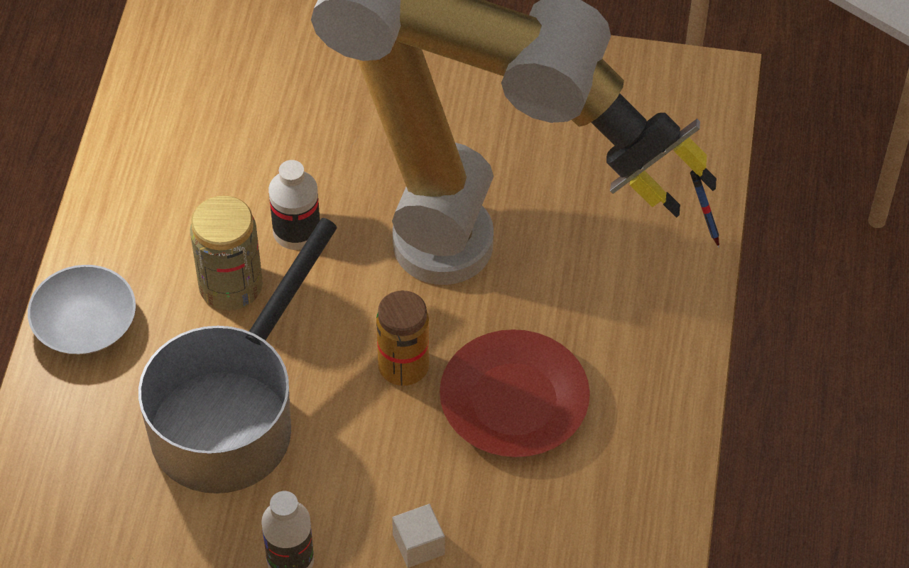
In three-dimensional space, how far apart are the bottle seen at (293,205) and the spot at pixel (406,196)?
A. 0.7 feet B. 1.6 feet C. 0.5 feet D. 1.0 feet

C. 0.5 feet

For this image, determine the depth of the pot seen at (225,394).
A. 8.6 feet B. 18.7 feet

A. 8.6 feet

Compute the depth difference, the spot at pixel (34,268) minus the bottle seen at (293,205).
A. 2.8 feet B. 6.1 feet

A. 2.8 feet

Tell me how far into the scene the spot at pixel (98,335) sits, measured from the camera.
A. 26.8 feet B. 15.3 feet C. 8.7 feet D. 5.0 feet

C. 8.7 feet

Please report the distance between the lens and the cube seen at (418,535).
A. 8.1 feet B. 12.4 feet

A. 8.1 feet

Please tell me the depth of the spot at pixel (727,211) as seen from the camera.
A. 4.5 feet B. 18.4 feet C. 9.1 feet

C. 9.1 feet

